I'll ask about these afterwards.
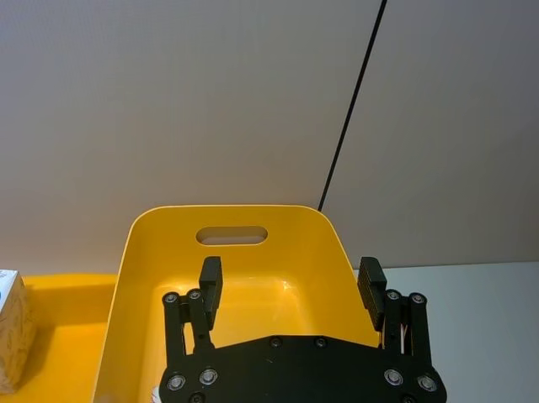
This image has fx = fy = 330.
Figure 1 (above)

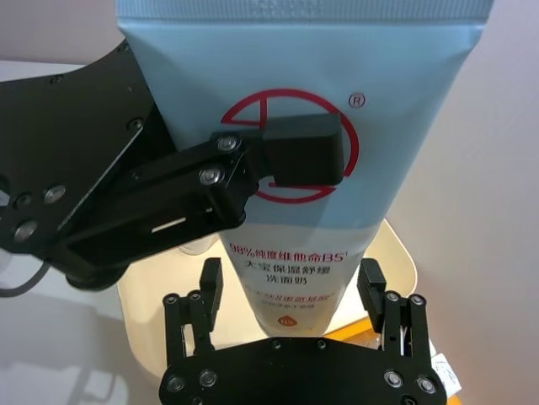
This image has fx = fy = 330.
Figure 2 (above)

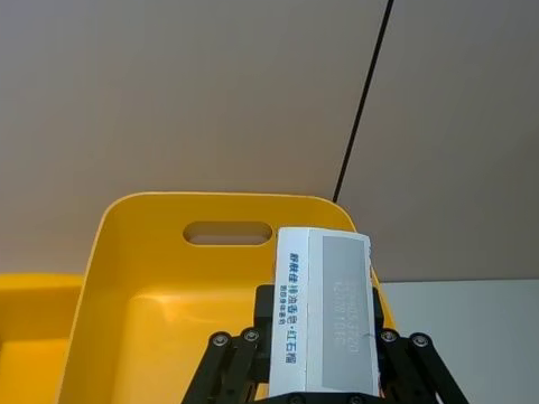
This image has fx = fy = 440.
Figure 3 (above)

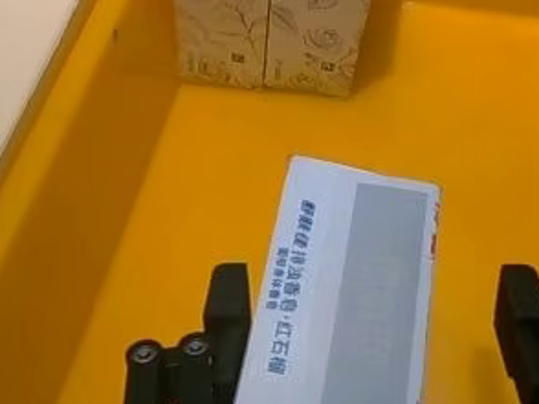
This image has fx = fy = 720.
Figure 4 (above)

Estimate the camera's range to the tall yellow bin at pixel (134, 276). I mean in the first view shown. 316 millimetres.
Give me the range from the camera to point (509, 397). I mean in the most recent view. 235 millimetres.
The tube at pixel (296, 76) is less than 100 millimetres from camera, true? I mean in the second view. Yes.
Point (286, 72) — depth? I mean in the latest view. 286 millimetres.
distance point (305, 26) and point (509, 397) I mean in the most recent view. 146 millimetres.
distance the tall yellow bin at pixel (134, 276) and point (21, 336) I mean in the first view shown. 108 millimetres.
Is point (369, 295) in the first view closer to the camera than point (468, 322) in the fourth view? Yes.
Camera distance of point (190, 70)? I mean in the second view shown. 72 millimetres.
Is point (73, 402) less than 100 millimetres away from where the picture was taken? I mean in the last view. No.
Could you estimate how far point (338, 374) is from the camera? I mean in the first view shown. 109 millimetres.
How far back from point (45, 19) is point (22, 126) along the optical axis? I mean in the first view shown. 44 millimetres.
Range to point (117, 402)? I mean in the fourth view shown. 245 millimetres.
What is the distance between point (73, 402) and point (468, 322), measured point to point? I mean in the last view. 134 millimetres.
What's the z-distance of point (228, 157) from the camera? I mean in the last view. 286 millimetres.
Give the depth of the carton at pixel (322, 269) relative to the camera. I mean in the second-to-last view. 149 millimetres.
